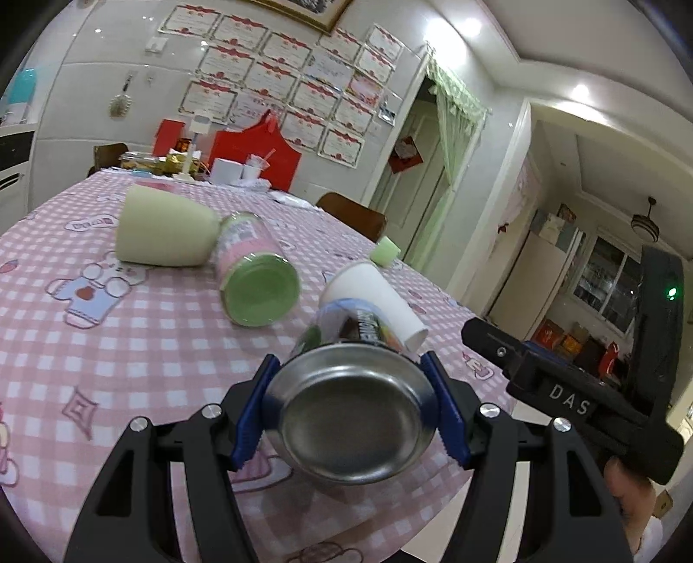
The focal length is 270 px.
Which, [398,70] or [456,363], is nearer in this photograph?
[456,363]

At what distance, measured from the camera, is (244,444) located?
0.068 m

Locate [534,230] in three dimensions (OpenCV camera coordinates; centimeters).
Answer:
(243.1, -78.1, 281.7)

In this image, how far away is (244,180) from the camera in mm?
834

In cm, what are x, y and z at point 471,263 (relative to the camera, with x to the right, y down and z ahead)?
(107.8, -23.3, 217.4)

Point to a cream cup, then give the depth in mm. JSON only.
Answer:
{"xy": [164, 231], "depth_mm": 200}

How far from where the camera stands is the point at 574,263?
8.725ft

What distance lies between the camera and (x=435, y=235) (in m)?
2.297

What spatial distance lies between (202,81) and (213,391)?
137.1 centimetres

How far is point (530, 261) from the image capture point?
2879 millimetres

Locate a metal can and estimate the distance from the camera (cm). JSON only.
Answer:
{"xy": [346, 411], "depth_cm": 8.2}

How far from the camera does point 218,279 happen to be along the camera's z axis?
7.75 inches

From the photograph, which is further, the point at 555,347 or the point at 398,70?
the point at 555,347

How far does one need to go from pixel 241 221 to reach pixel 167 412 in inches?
7.53

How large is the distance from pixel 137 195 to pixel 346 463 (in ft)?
0.851

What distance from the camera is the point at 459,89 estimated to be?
5.084ft

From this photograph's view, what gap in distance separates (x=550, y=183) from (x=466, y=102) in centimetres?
203.3

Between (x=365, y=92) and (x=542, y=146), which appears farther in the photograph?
(x=542, y=146)

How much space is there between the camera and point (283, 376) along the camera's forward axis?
0.089 metres
